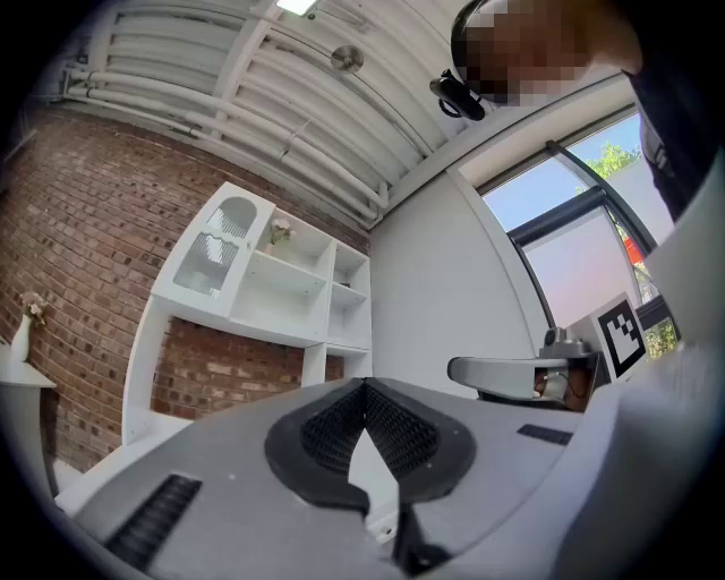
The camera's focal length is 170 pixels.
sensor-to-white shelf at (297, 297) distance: 100.9 centimetres.
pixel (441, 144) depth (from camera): 126.4 centimetres.
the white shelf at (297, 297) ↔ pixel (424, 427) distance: 104.4 centimetres.
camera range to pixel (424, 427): 5.7 centimetres.
